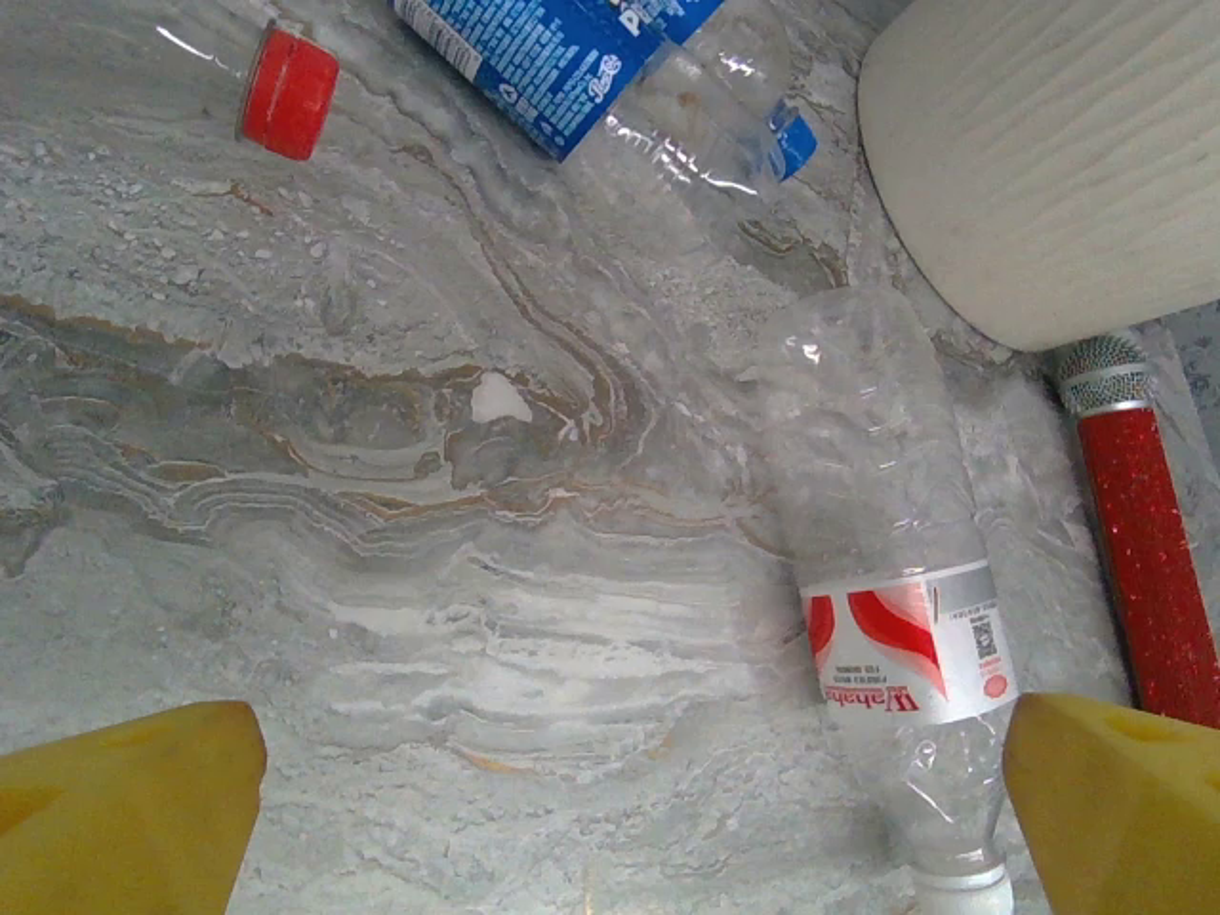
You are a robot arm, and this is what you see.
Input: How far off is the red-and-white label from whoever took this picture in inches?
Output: 9.8 inches
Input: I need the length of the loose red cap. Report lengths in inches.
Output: 1.2 inches
